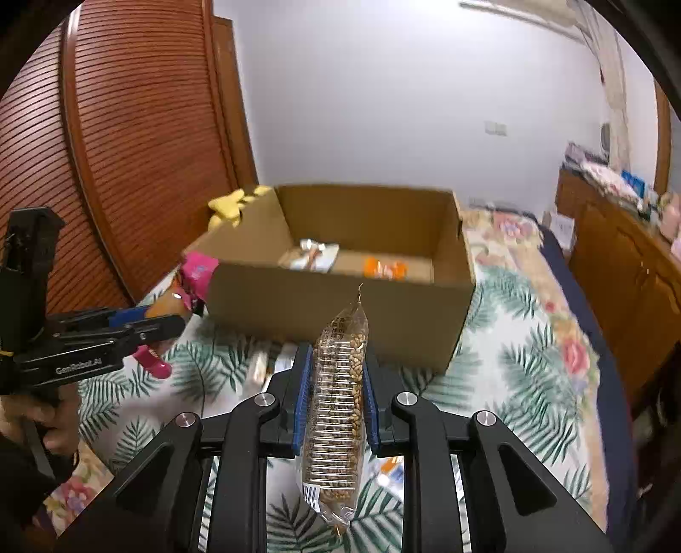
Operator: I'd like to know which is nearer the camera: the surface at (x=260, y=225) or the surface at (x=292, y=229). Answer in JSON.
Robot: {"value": "surface at (x=260, y=225)"}
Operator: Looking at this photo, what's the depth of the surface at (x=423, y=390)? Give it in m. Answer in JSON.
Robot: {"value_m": 0.243}
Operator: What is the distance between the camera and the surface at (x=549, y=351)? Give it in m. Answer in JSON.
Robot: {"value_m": 0.242}
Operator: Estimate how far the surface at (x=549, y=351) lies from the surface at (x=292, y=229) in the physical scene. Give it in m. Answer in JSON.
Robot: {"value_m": 0.467}
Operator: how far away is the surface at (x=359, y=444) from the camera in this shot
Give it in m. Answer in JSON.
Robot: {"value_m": 0.087}
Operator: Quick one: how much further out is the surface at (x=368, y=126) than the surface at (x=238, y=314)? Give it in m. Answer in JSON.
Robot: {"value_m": 1.379}
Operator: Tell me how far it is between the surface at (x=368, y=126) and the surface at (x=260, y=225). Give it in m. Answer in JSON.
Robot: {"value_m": 1.691}
